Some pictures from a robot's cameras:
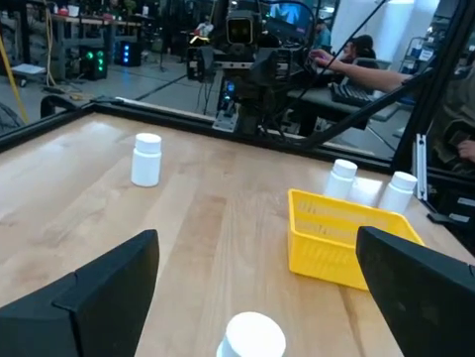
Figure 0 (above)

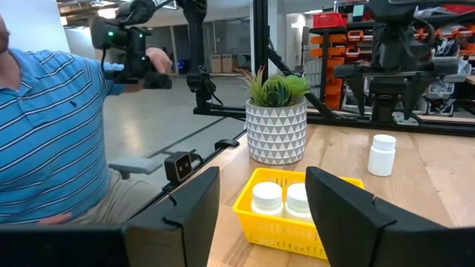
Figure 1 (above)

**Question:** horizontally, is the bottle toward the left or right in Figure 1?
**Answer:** right

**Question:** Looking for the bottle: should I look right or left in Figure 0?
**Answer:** left

